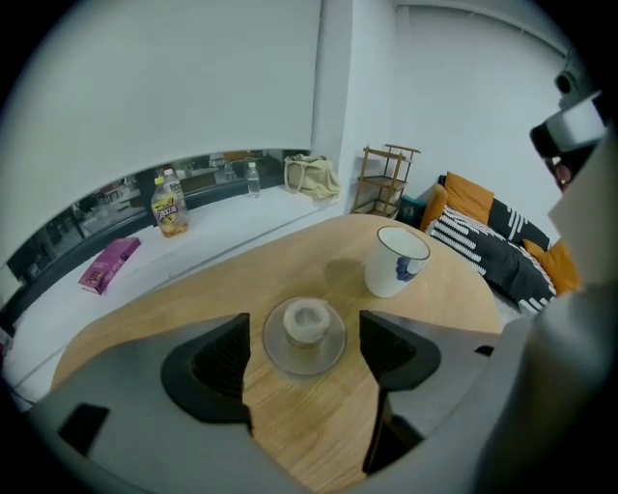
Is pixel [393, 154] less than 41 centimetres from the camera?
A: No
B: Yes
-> A
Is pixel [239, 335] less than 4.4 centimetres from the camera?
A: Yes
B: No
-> B
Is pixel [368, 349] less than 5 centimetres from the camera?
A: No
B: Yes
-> A
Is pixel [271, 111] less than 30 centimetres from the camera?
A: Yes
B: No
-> B
